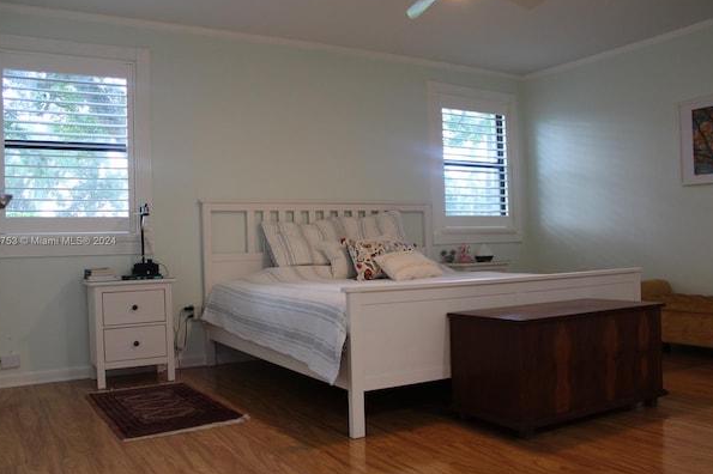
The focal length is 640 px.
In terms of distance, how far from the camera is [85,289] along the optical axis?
13.6 ft

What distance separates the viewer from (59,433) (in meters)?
2.91

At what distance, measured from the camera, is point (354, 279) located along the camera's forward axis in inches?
166

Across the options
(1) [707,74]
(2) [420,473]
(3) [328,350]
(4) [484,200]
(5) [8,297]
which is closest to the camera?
(2) [420,473]

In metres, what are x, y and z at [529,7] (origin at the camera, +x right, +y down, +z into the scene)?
(0.85, -1.13, 3.18)

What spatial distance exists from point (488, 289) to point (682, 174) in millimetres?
2600

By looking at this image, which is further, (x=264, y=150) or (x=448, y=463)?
(x=264, y=150)

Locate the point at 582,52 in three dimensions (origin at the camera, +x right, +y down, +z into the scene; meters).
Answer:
(1.89, -1.54, 5.39)

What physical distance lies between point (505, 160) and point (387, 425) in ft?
12.2

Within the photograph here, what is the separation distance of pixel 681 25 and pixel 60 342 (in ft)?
16.0

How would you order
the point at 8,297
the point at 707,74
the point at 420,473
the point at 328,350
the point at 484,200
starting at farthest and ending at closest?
1. the point at 484,200
2. the point at 707,74
3. the point at 8,297
4. the point at 328,350
5. the point at 420,473

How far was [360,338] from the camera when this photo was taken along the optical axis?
273 centimetres

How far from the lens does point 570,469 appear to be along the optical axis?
2.28 metres

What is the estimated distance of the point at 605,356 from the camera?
2899mm

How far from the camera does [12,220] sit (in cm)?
393

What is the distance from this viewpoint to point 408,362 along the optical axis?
9.43 ft

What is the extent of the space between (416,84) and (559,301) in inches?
108

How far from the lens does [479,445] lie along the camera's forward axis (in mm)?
2574

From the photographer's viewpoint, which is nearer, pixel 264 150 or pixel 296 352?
pixel 296 352

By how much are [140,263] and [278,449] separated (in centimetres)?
192

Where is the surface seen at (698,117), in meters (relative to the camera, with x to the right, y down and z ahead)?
(2.51, -0.88, 4.76)

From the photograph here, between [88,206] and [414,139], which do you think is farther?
[414,139]

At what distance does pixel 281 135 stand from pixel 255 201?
22.1 inches
